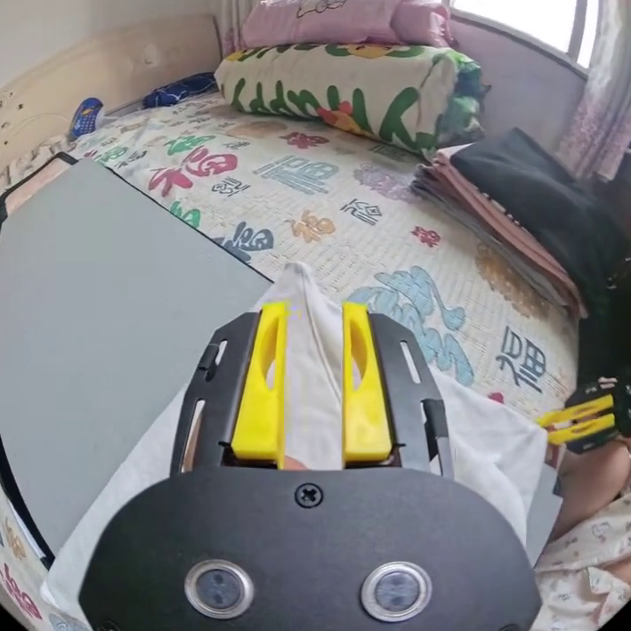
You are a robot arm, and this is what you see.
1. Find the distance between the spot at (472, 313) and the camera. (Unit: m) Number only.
0.407
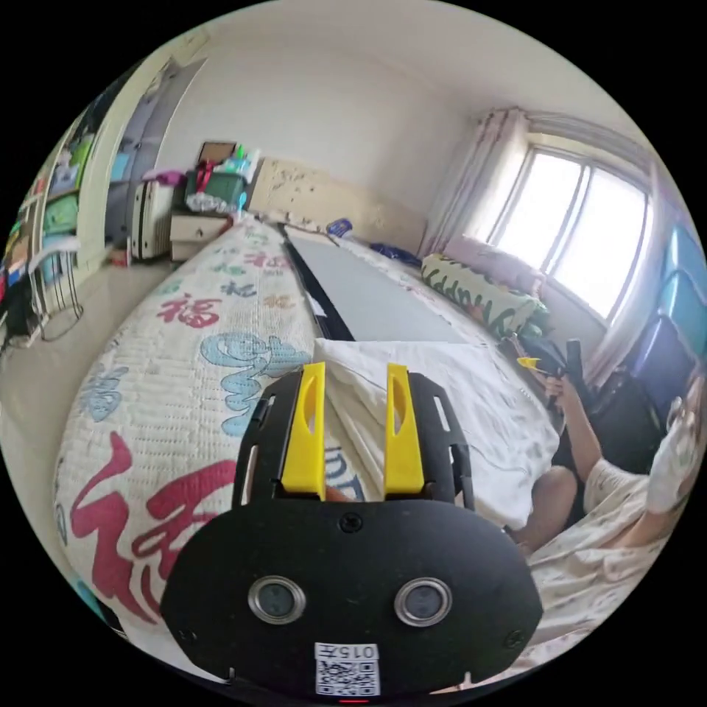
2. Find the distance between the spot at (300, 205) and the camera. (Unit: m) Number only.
2.127
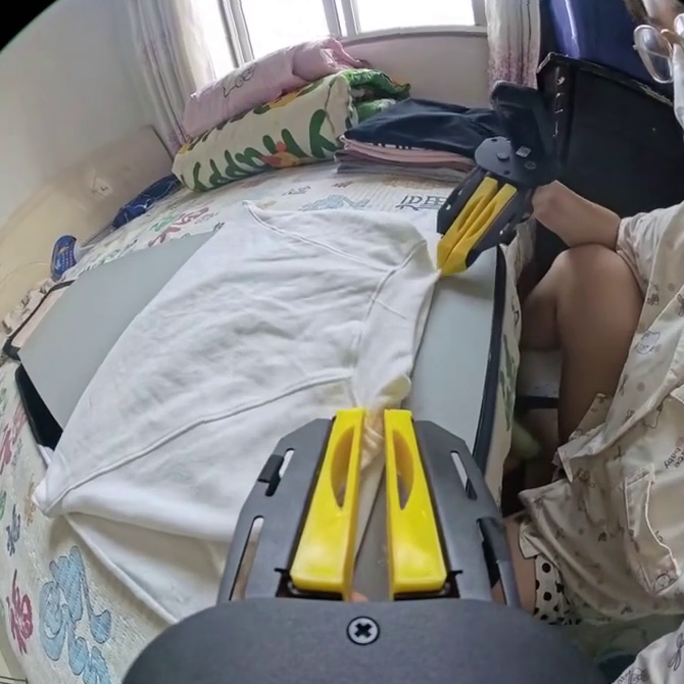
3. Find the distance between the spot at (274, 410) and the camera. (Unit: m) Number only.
0.274
